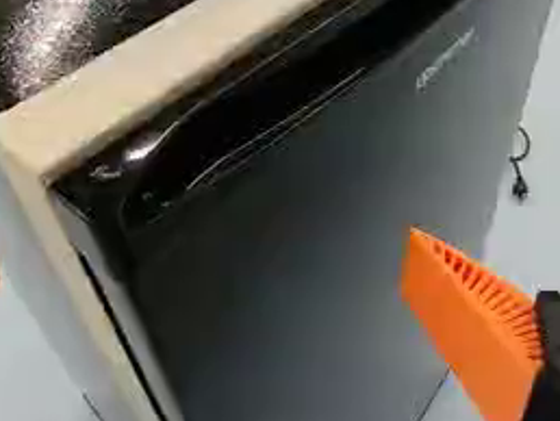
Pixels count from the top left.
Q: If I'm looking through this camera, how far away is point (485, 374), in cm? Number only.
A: 15
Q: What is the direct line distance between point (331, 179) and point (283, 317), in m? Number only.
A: 0.09
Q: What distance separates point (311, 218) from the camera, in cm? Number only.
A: 28
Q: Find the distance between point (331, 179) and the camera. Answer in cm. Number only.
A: 28
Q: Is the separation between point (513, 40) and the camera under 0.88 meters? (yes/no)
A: yes
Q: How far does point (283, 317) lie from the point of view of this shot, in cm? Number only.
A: 32
